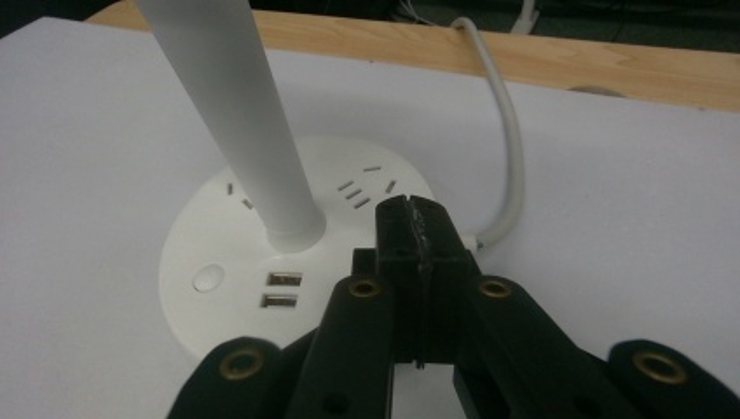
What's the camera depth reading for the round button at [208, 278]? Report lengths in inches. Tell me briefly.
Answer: About 5.6 in.
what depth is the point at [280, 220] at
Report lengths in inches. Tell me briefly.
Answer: 5.3 in or so.
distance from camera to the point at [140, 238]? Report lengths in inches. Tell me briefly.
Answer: Around 7.9 in.
